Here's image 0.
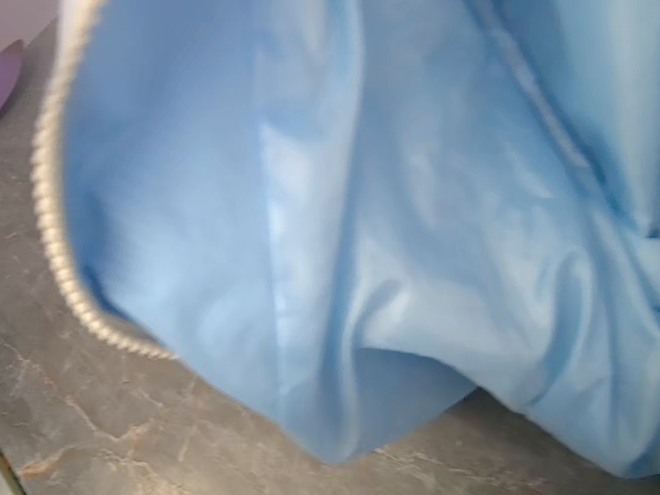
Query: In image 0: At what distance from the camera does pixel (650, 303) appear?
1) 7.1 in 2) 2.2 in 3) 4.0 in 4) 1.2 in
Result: 1
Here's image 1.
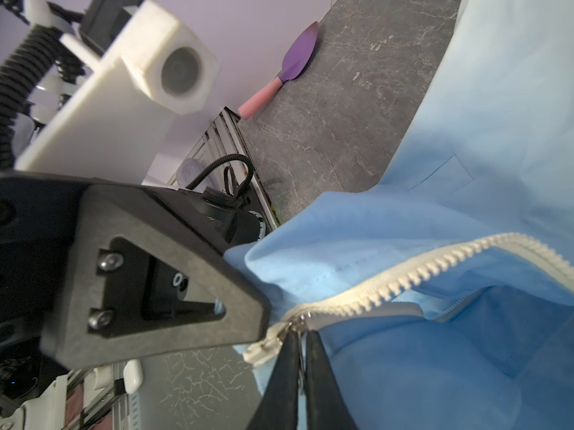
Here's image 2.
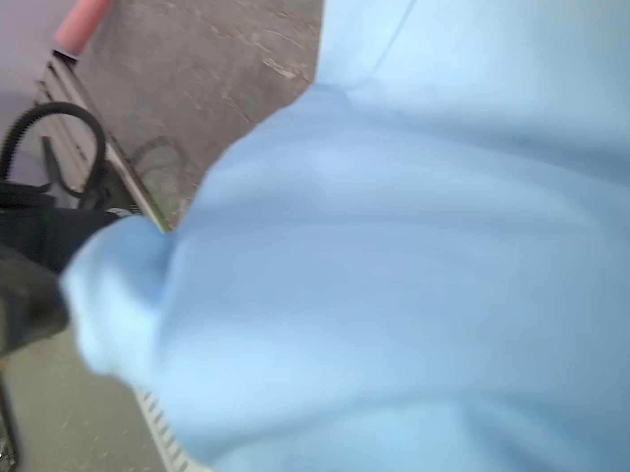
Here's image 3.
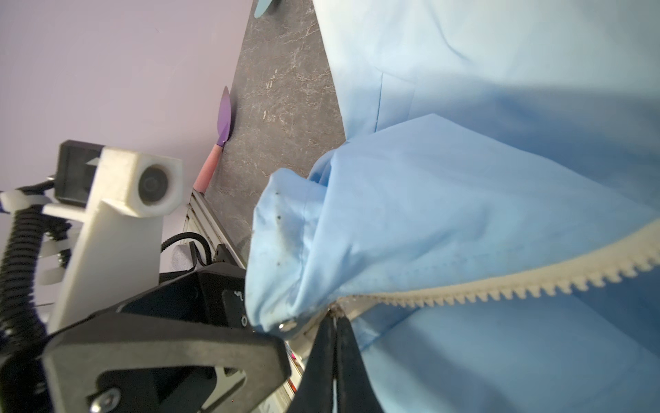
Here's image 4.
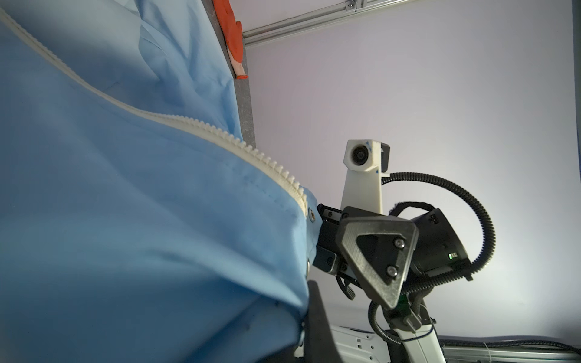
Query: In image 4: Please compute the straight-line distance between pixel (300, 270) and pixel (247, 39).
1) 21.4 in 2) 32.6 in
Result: 2
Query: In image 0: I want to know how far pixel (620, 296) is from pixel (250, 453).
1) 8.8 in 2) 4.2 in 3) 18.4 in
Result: 1
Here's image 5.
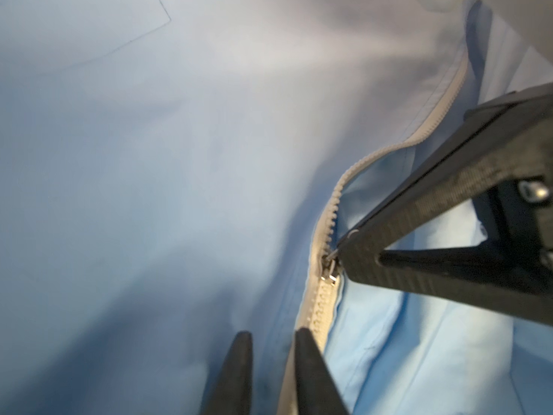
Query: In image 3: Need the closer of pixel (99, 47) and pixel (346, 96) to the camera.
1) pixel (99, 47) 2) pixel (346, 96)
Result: 2
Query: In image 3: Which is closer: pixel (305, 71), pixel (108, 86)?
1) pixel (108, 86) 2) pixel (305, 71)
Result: 2
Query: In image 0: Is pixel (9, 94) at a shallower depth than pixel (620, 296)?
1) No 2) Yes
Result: 1
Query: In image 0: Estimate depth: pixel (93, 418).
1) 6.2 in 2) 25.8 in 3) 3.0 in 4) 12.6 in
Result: 4
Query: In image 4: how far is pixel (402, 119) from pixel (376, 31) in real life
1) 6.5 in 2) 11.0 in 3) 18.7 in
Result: 2
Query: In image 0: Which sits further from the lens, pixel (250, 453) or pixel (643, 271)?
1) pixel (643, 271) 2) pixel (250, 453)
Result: 2
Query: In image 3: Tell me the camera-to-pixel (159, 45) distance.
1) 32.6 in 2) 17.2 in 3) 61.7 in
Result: 2
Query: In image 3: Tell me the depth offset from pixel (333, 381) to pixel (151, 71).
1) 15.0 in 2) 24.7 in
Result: 1
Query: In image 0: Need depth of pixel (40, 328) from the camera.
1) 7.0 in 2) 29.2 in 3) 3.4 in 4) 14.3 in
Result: 4
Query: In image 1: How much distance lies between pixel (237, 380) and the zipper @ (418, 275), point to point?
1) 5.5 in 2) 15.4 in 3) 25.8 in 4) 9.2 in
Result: 2
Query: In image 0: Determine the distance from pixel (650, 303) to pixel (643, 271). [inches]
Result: 0.5 in
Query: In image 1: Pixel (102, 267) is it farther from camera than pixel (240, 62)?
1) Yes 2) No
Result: 2
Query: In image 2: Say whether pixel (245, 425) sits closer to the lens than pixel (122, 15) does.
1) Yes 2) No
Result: 1
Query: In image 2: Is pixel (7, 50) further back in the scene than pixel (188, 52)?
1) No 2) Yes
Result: 2
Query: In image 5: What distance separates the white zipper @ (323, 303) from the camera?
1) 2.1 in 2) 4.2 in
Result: 2
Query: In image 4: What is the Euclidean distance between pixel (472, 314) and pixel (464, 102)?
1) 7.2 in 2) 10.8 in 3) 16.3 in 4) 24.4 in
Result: 4
